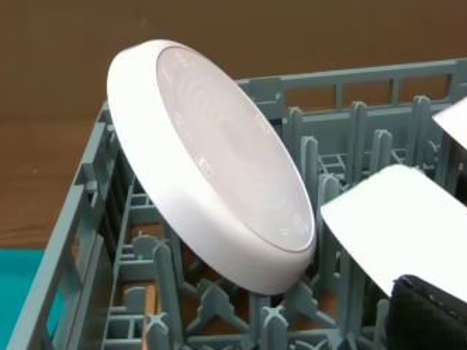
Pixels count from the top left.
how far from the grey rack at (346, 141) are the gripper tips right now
approx. 38.5 cm
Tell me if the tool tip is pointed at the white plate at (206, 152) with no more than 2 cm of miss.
no
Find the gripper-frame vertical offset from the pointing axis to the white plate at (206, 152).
down 3.9 cm
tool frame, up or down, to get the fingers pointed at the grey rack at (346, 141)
down
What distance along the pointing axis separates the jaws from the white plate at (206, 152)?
approx. 14.4 cm
